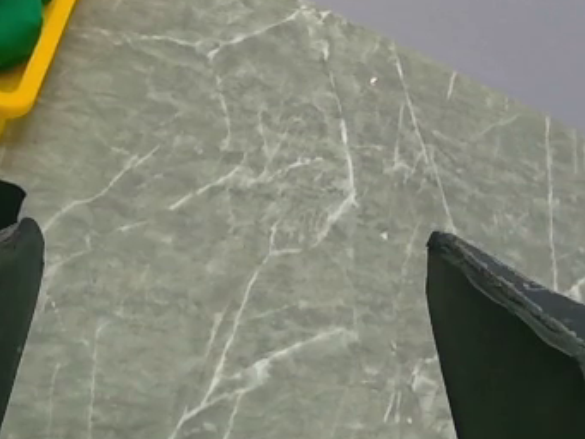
### From this vantage point, how far off is pixel (311, 105), in metres?
Around 0.636 m.

### Compute the norm of the vector from pixel (211, 266) to pixel (311, 105). Give it in metres.
About 0.224 m, straight-line.

### what's the real distance pixel (515, 312) to pixel (187, 155)
Give it in metres.
About 0.443 m.

### Straight-line distance, pixel (386, 36) to pixel (33, 285), in metres?
About 0.689 m apart.

### I need to know which of pixel (386, 36) and pixel (515, 312) is farther from the camera.
Pixel (386, 36), it's more distant.

### depth of pixel (33, 285)
Give it in metres.
It's about 0.145 m away.

### pixel (155, 0) or pixel (187, 155) nearer to camera
Pixel (187, 155), by the look of it.

